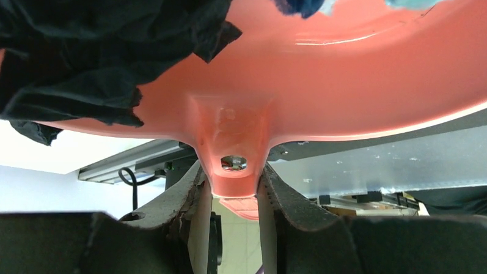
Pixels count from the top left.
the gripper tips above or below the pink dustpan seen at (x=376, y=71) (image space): below
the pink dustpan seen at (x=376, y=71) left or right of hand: right
